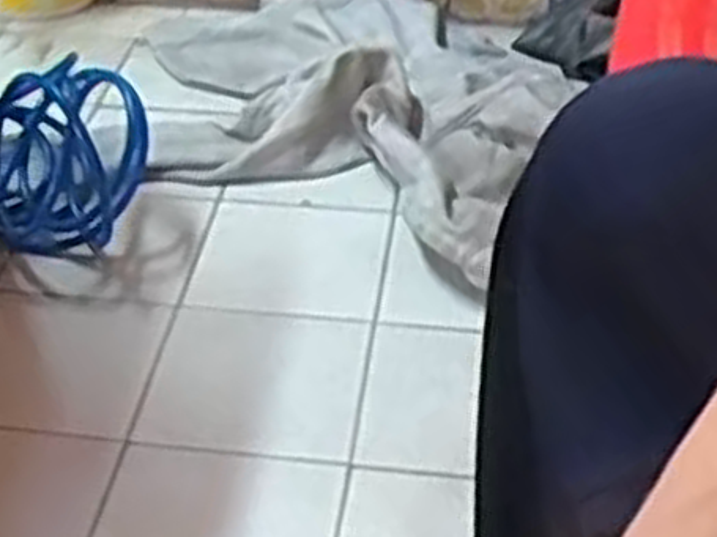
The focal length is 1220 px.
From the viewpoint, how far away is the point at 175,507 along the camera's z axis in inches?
40.12

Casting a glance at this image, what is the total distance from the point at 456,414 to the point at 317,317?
0.21m

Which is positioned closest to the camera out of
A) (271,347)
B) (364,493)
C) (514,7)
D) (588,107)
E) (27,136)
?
(588,107)

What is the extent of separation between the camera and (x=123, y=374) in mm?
1160

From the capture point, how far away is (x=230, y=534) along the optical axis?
99.5 centimetres

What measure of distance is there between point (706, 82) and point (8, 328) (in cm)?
91.0

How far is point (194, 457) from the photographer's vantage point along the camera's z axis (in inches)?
41.84

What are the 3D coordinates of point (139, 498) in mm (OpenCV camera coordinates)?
(-187, 197, 1024)

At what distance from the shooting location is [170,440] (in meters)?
1.08

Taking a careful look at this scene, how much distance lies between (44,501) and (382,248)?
497 millimetres

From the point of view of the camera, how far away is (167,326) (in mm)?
1237

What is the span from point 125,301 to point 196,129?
345 mm

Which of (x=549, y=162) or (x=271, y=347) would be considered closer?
(x=549, y=162)

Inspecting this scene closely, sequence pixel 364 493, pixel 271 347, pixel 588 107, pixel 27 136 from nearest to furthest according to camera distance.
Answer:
pixel 588 107 < pixel 364 493 < pixel 271 347 < pixel 27 136

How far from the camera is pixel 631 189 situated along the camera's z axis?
17.94 inches

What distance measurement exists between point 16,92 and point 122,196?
0.20 metres

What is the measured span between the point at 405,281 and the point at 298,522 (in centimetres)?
35.5

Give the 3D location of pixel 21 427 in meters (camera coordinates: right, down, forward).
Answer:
(-0.312, 0.147, 1.103)

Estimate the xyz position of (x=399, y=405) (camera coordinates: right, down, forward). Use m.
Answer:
(0.038, 0.127, 1.128)

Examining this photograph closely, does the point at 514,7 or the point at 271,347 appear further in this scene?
the point at 514,7

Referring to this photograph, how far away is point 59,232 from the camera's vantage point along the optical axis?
1322 mm

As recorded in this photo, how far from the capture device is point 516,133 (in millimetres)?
1386

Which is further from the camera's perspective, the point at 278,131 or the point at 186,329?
the point at 278,131
